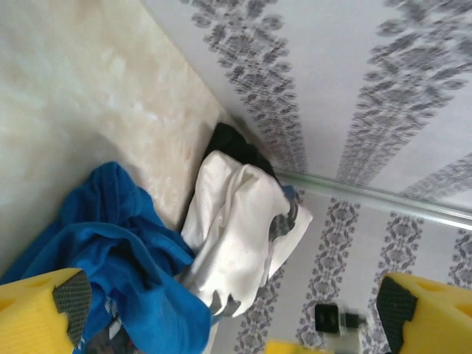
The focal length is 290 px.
For the blue cloth at <107, 232>, what's the left/right correction for the gripper? A rough figure will do. Write numbers in words.
left sixty-eight millimetres

After going 33 millimetres forward, am I still short of the blue cloth at <107, 232>?
yep

